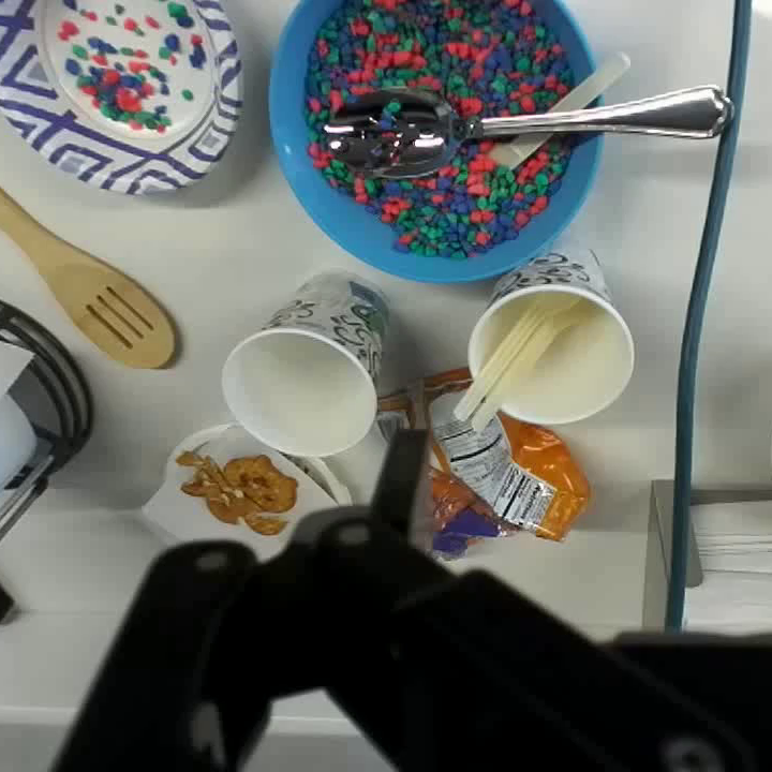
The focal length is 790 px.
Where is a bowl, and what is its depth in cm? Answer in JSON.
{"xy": [353, 228], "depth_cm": 45.8}
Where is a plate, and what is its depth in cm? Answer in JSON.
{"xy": [134, 127], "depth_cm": 46.9}
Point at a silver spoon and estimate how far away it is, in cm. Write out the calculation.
Location: (396, 132)
Edges: (324, 134), (722, 130)
Span in the image = √((722 − 324)² + (134 − 130)²) = 398 px
Actual span ≈ 20.7 cm
Distance = focal length × actual span ÷ span in the image = 790 × 20.7 ÷ 398 = 41.1 cm
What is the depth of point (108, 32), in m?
0.442
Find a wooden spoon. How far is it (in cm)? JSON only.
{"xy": [110, 307], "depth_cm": 55.6}
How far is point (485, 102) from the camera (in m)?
0.429
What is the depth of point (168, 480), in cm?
64.1
